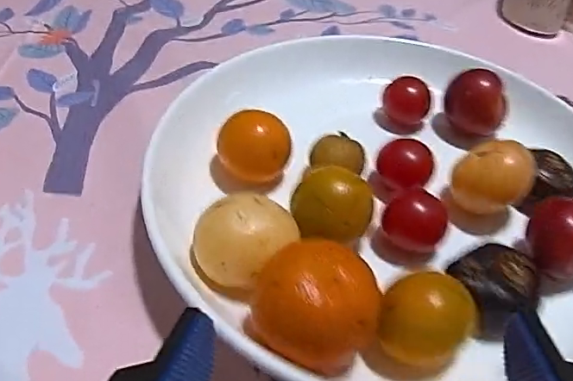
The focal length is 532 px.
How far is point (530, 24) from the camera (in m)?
0.487
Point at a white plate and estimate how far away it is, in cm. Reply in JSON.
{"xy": [278, 74], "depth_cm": 31.2}
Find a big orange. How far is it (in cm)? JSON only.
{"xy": [314, 303], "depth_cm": 16.7}
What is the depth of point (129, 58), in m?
0.340
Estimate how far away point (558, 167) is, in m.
0.274
